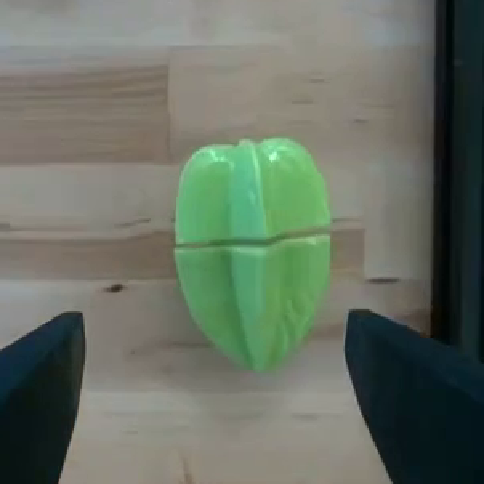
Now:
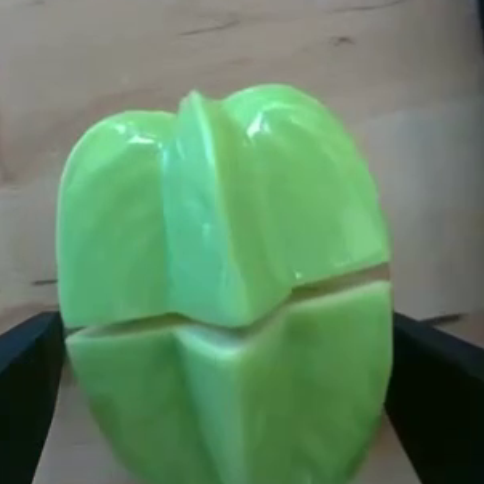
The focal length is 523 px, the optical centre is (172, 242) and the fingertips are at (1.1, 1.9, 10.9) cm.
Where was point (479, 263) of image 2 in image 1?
[413, 253]
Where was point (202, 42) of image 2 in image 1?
[287, 108]
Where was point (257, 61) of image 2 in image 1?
[314, 124]
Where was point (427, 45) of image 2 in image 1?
[402, 132]
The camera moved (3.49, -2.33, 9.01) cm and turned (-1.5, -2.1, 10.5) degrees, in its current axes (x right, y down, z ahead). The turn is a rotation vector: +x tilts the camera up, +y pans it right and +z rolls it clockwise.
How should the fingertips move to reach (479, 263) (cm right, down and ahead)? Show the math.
Match in image 1: (413, 253)
Lens distortion: small
Without the rotation = (413, 253) rotated by (1.5, 2.1, -10.5) degrees = (433, 193)
Disparity in y = 193 - 263 = -70 px
Pixels from centre = 193 - 242 = -49 px
Depth = (focal length * move down - pixels from centre * move ahead) / disparity = (523 * (-2.33) - (-49) * 9.01) / (-70) = (-1218.59 - (-441.49)) / (-70) = -777.1 / (-70) = 11.1 cm
Right of the camera = (x - centre x) * depth / focal length = (479 - 172) * 11.1 / 523 = 6.5 cm
Down from the camera = (y - centre y) * depth / focal length = (263 - 242) * 11.1 / 523 = 0.4 cm
From the fingertips = (right, down, depth) - fingertips = (6.5, 0.4, 11.1) - (1.1, 1.9, 10.9) = (5.4, -1.5, 0.2) cm
Is that point where the fingertips would close? no
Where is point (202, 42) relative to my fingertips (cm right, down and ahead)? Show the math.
Match in image 1: (287, 108)
Lens distortion: small
Without the rotation = (287, 108) rotated by (1.5, 2.1, -10.5) degrees = (280, 71)
Disparity in x = 280 - 202 = 78 px
Pixels from centre = 280 - 172 = 108 px
Depth = (focal length * move right - pixels from centre * move ahead) / disparity = (523 * 3.49 - 108 * 9.01) / 78 = (1825.27 - 973.08) / 78 = 852.19 / 78 = 10.9 cm
Right of the camera = (x - centre x) * depth / focal length = (202 - 172) * 10.9 / 523 = 0.6 cm
Down from the camera = (y - centre y) * depth / focal length = (42 - 242) * 10.9 / 523 = -4.2 cm
From the fingertips = (right, down, depth) - fingertips = (0.6, -4.2, 10.9) - (1.1, 1.9, 10.9) = (-0.5, -6.1, 0.0) cm
Is that point where the fingertips would close? no
